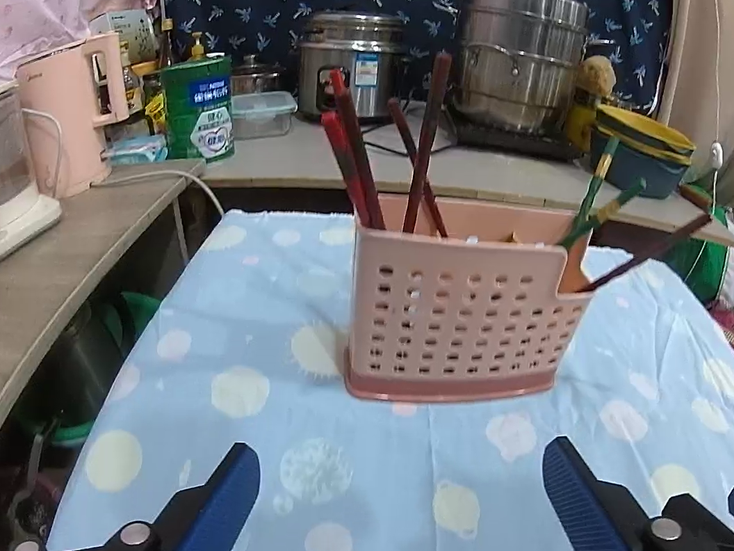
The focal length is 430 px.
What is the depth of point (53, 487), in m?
0.418
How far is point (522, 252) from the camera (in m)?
0.260
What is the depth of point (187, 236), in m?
0.703
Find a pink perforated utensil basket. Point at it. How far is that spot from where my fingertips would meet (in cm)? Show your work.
Where the fingertips would meet: at (397, 438), depth ≈ 13.1 cm
Pink perforated utensil basket: at (457, 318), depth ≈ 29.2 cm
Ahead = object depth − fingertip depth = 29.2 − 13.1 = 16.1 cm
Right of the fingertips ≈ 4.1 cm
Down from the fingertips ≈ -4.0 cm
Distance = √(ahead² + right² + down²) = √(16.1² + 4.1² + (-4.0)²) = 17.1 cm
